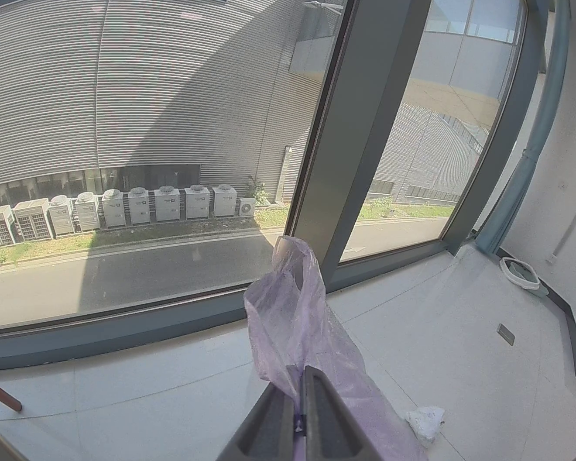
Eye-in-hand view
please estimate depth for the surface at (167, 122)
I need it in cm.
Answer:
36 cm.
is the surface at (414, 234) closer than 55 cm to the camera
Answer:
No.
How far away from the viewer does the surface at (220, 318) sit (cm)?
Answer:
56 cm.
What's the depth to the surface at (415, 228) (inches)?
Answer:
44 in.
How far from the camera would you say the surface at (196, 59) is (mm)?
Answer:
330 mm.
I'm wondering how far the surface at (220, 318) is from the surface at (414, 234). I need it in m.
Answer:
1.09 m.
